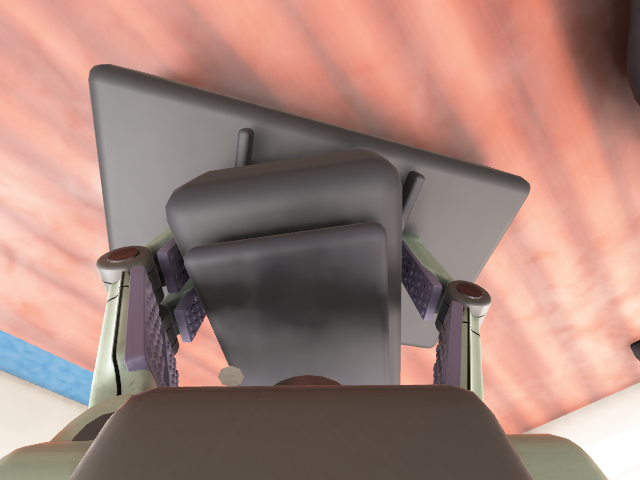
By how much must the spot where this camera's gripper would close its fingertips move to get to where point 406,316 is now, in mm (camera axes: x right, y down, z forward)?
(63, 43, 37)

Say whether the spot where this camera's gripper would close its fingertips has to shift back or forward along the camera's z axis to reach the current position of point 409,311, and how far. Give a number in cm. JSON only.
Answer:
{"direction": "forward", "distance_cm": 3.5}

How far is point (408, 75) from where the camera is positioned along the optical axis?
151 millimetres

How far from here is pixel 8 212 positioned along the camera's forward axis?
0.585 ft

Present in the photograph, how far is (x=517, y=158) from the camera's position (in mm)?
175

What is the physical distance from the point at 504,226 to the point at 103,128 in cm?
20.5

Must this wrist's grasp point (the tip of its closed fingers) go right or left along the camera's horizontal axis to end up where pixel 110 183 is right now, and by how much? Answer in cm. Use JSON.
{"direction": "left", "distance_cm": 9.5}

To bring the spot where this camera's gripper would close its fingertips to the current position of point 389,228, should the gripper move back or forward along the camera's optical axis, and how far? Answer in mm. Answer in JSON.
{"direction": "back", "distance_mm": 49}

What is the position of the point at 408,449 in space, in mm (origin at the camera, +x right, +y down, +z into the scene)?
(6, 14, 18)

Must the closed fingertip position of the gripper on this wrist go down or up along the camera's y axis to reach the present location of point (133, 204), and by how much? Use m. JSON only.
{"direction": "up", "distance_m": 0.025}

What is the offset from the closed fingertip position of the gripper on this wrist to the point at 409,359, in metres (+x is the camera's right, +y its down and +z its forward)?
(0.098, 0.115, 0.130)

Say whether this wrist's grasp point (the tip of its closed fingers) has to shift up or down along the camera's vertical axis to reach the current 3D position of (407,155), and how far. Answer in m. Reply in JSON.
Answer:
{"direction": "up", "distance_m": 0.049}

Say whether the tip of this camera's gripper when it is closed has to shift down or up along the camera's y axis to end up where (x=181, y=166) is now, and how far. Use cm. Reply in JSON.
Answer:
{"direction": "up", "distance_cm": 4.2}

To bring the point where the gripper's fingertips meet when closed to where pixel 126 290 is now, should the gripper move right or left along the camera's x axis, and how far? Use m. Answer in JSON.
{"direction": "left", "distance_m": 0.046}

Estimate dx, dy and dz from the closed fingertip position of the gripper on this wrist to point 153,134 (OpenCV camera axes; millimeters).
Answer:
(-68, -55, -18)

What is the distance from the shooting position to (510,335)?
25.2cm

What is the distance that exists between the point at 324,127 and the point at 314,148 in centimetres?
1.1

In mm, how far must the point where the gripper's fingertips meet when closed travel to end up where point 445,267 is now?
84

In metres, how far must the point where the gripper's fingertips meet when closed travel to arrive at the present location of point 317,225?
0.053
